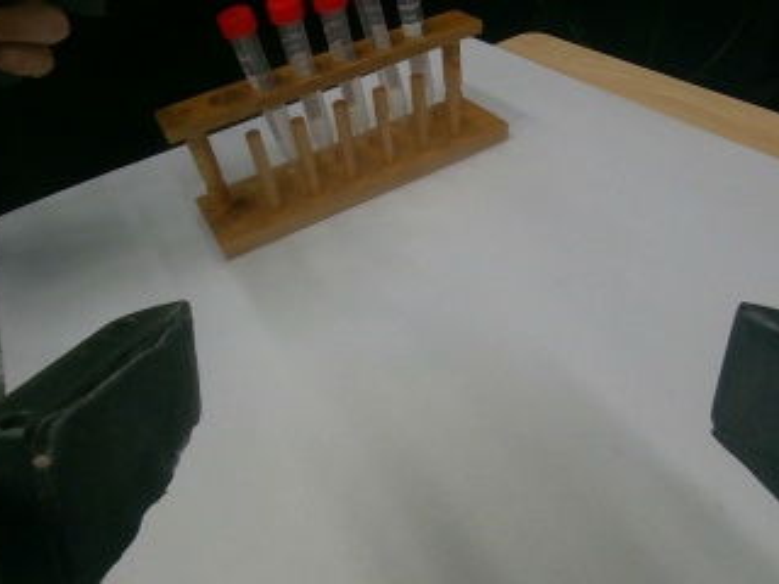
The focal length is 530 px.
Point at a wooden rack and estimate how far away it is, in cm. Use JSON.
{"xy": [256, 210], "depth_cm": 37.2}
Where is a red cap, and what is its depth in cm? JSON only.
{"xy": [239, 30], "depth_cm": 31.6}
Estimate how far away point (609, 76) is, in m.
0.528
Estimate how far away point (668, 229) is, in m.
0.332
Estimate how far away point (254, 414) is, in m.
0.270
